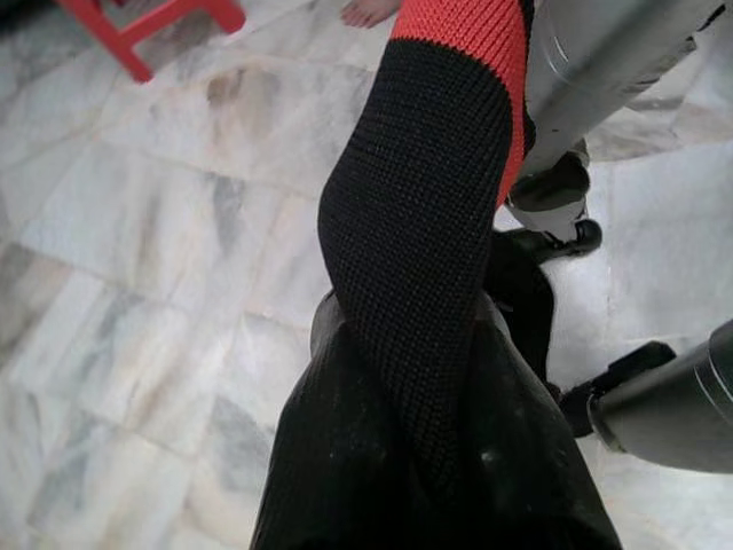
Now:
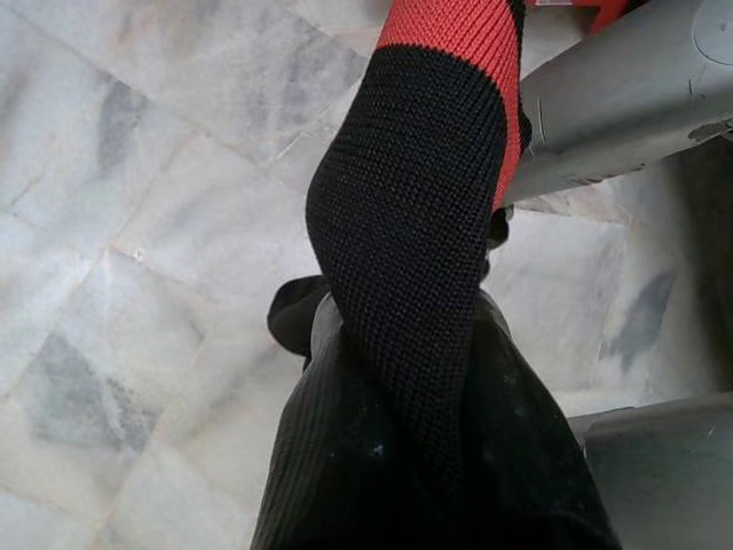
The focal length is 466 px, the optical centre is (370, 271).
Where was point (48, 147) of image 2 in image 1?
[183, 245]
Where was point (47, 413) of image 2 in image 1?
[229, 465]
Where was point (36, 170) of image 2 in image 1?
[179, 266]
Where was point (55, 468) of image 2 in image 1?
[245, 512]
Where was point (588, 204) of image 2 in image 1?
[702, 128]
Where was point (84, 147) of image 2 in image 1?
[208, 237]
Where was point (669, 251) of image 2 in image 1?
out of view
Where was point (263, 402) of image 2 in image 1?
hidden
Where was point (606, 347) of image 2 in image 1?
out of view
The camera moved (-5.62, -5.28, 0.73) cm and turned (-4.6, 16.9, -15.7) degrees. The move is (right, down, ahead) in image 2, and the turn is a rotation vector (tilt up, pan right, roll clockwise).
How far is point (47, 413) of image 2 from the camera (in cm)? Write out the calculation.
Match in image 1: (229, 465)
Lens distortion: small
Corrected for the turn = (229, 465) rotated by (4.6, -16.9, 15.7) degrees = (15, 379)
Disparity in y = 379 - 413 = -34 px
Pixels from centre = 379 - 271 = 108 px
Depth = (focal length * move down - pixels from centre * move ahead) / disparity = (466 * (-5.28) - 108 * 0.73) / (-34) = (-2460.48 - 78.84) / (-34) = -2539.32 / (-34) = 74.7 cm
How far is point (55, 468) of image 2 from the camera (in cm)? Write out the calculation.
Match in image 1: (245, 512)
Lens distortion: small
Corrected for the turn = (245, 512) rotated by (4.6, -16.9, 15.7) degrees = (23, 433)
Disparity in y = 433 - 468 = -35 px
Pixels from centre = 433 - 271 = 162 px
Depth = (focal length * move down - pixels from centre * move ahead) / disparity = (466 * (-5.28) - 162 * 0.73) / (-35) = (-2460.48 - 118.26) / (-35) = -2578.74 / (-35) = 73.7 cm
